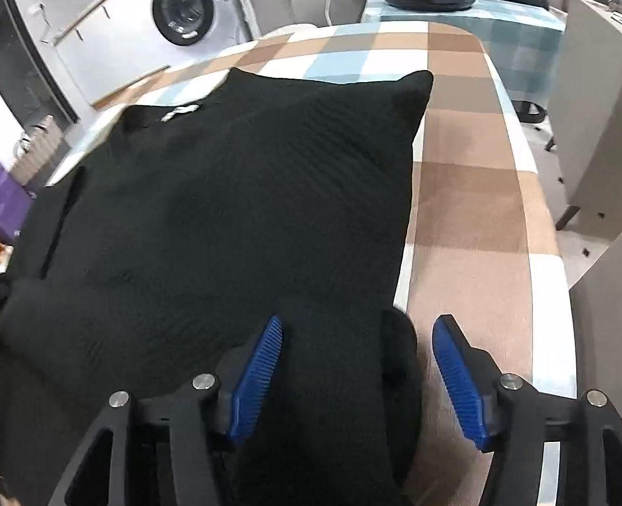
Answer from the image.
Depth difference? pixel (x=171, y=156) vs. pixel (x=487, y=380). I need it in cm.
Answer: About 18.9 centimetres
I'd like the distance from the camera to pixel (x=220, y=110). I need it in cm.
Answer: About 27.7 centimetres
Who's farther from the camera here, pixel (x=100, y=172) or pixel (x=426, y=266)?
Answer: Pixel (x=100, y=172)
is pixel (x=294, y=250) further away than 30 centimetres from cam
Answer: No
